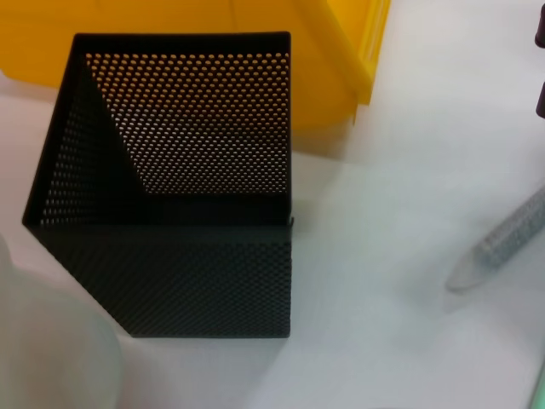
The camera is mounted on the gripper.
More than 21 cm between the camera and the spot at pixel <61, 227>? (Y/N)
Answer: N
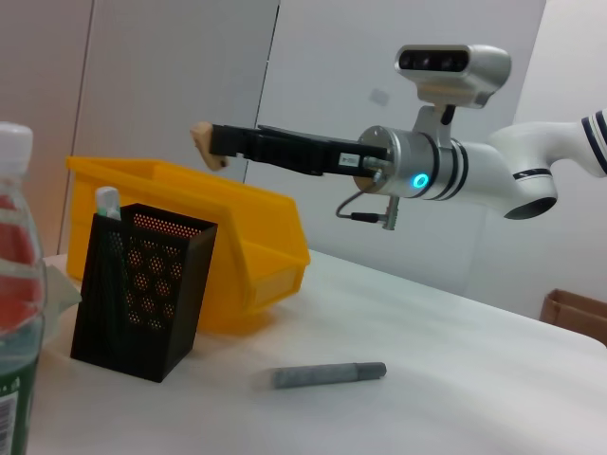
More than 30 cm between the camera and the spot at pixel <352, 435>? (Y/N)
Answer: Y
